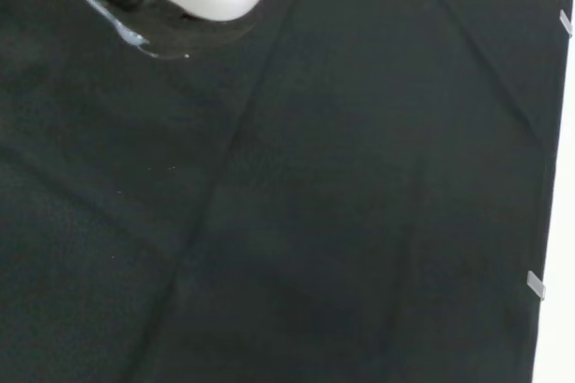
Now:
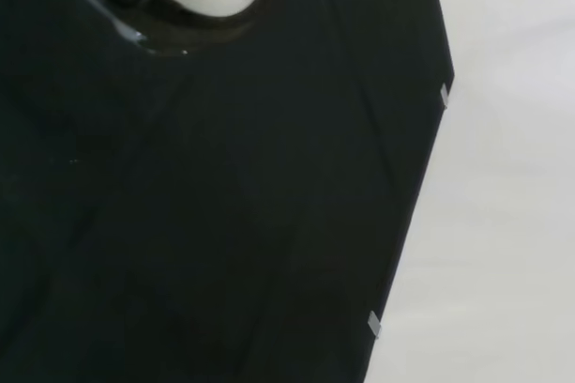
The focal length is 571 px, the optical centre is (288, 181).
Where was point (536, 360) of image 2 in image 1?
out of view
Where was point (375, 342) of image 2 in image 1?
[541, 303]
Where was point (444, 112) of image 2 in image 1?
[569, 40]
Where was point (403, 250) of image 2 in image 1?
[553, 199]
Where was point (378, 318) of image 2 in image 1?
[539, 278]
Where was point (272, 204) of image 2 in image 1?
[385, 175]
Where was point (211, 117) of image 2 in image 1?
[300, 100]
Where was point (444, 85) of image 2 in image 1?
[562, 13]
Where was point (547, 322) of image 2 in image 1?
out of view
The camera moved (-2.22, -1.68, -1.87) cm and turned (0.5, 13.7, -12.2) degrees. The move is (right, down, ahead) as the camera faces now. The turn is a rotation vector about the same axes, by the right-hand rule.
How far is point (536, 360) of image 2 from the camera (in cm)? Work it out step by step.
Match in image 1: out of view, so can't triangulate
Estimated depth: about 67.4 cm
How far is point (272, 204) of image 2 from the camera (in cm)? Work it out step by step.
Match in image 1: (385, 175)
Lens distortion: small
With the camera's turn undone = (385, 175) rotated by (-0.5, -13.7, 12.2) degrees = (247, 186)
Shift in x = 247 - 272 = -25 px
Pixels from centre = 247 - 288 = -41 px
Depth = (focal length * move right - pixels from centre * move ahead) / shift = (571 * (-2.22) - (-41) * (-1.87)) / (-25) = (-1267.62 - 76.67) / (-25) = -1344.29 / (-25) = 53.8 cm
